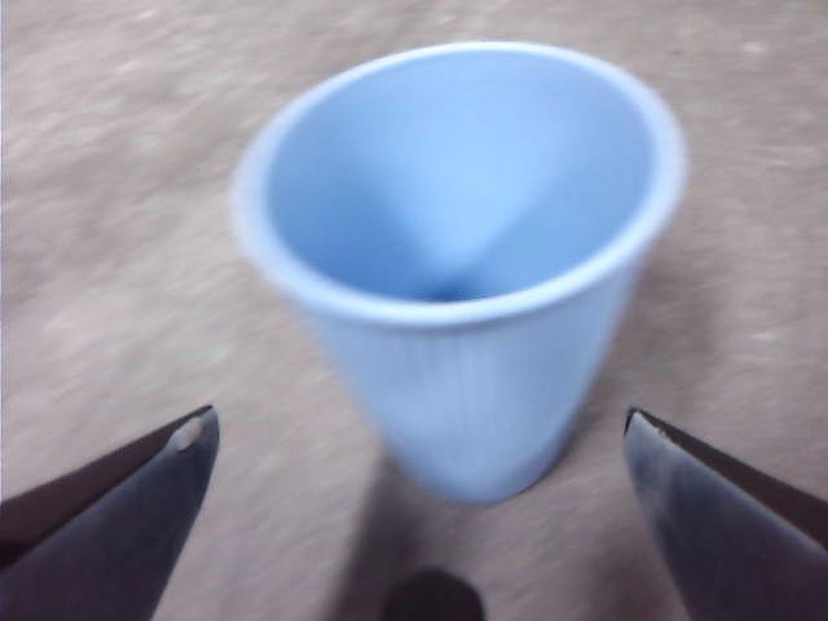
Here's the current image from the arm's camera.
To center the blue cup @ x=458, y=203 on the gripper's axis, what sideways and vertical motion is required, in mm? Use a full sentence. Aligning the claw with the blue cup @ x=458, y=203 in the gripper frame takes 10 mm right and 42 mm up.
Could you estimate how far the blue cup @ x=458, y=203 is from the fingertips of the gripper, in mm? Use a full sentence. The distance separating the blue cup @ x=458, y=203 from the fingertips is 61 mm.
